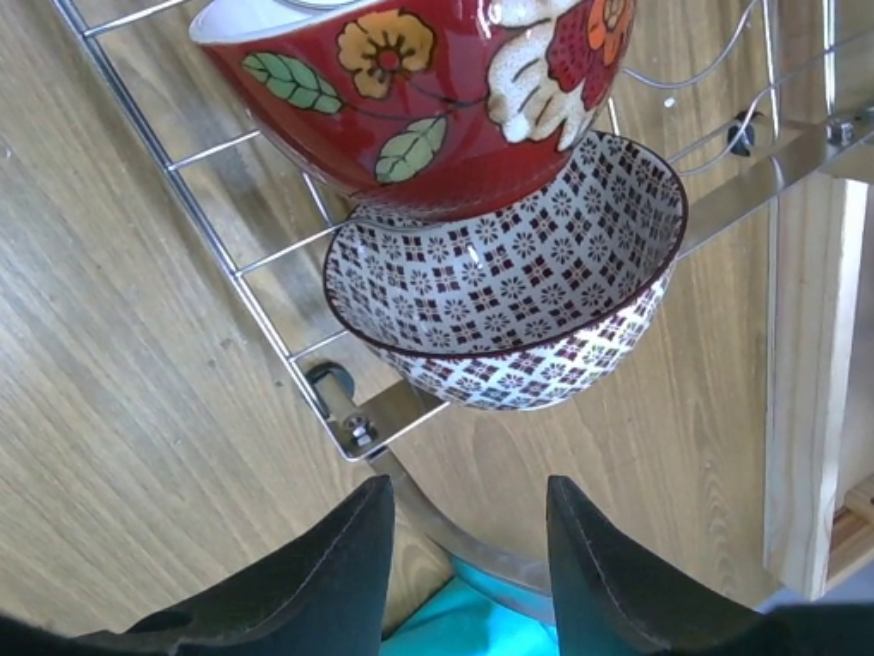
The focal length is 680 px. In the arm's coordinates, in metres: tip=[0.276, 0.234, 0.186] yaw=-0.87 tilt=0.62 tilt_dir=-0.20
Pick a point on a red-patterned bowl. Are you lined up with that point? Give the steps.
Red-patterned bowl: pixel (435, 102)
Spot straight below the gripper: (278, 277)
Offset right in the image: about 0.012 m
Offset up in the image: about 0.076 m
Image right, in the arm's axes = (cos(yaw), sin(yaw)) = (cos(-0.87), sin(-0.87)) = (0.645, -0.764)
Image up, in the arm's axes = (-sin(yaw), cos(yaw)) = (0.764, 0.645)
Move = offset right * image right + offset up * image up = 0.012 * (0.645, -0.764) + 0.076 * (0.764, 0.645) = (0.066, 0.040) m
Goal = tip + move = (0.276, 0.234) + (0.066, 0.040) = (0.342, 0.274) m
Distance to move = sqrt(0.066^2 + 0.040^2) = 0.077 m
Lined up (within 0.02 m)? 0.077 >= 0.02, so no
